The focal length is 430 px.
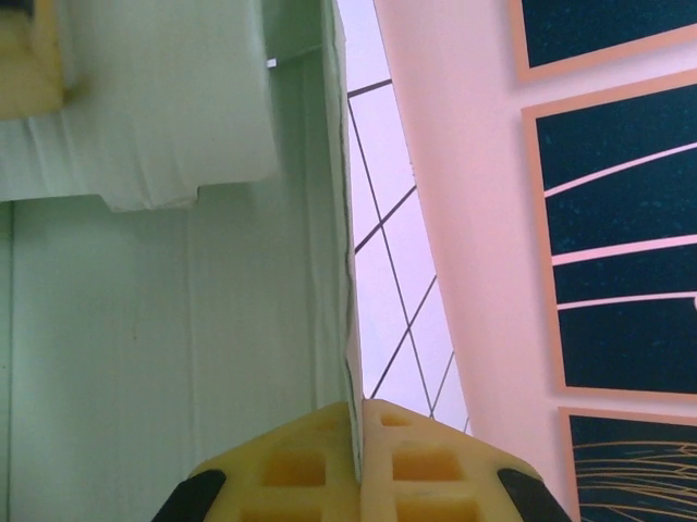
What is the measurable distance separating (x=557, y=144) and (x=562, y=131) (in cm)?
1.2

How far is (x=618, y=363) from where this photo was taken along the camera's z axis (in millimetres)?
459

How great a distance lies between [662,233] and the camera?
38.7cm

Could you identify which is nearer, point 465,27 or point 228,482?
point 228,482

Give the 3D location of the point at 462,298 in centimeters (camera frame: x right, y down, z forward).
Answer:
(13.1, 3.8, 49.2)

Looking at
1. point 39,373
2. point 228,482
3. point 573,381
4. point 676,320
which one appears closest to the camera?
point 228,482

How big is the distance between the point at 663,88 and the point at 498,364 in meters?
0.32

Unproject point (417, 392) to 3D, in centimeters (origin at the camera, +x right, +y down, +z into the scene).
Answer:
(6.3, 11.5, 39.1)

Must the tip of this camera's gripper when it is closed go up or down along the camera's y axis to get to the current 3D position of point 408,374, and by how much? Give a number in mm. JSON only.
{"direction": "down", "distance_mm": 61}

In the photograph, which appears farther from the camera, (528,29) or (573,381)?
(573,381)

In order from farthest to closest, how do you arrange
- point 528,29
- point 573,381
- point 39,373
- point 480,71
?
point 573,381
point 480,71
point 528,29
point 39,373

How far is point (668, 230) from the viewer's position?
0.38 meters

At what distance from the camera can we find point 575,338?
465 millimetres

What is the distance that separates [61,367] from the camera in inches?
4.57

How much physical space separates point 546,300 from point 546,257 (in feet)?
0.17

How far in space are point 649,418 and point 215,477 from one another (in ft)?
1.84

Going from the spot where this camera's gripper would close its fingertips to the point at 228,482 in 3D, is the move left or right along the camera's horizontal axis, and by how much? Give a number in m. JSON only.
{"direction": "left", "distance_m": 0.019}

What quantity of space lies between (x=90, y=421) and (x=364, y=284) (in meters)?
0.22

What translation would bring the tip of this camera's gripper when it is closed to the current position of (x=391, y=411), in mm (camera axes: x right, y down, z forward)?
(6, -6, -10)

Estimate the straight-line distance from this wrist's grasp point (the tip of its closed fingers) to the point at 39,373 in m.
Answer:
0.09

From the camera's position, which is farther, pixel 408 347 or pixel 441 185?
pixel 441 185

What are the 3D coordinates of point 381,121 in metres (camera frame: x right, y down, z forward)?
(0.028, -0.121, 0.360)

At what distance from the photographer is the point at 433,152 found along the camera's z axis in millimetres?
433

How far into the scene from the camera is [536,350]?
49.0cm

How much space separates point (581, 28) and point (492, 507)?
0.40 meters

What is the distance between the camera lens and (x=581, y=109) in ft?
1.21

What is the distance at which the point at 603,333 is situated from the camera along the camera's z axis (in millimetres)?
450
